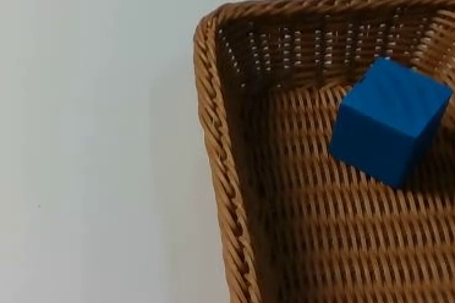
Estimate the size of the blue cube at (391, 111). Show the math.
Physical size ~ 7.0 cm
Endpoints: (362, 170), (413, 69)
Apparent size = sqrt((413 - 362)**2 + (170 - 69)**2) = 113 px
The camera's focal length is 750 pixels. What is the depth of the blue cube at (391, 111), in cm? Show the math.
Depth = focal length * physical size / apparent size = 750 * 7.0 / 113 = 46.5 cm
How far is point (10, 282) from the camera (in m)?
0.457
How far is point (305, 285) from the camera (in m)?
0.437
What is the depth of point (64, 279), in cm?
45.7
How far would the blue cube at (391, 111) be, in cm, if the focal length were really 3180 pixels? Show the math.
Depth = focal length * physical size / apparent size = 3180 * 7.0 / 113 = 197.0 cm
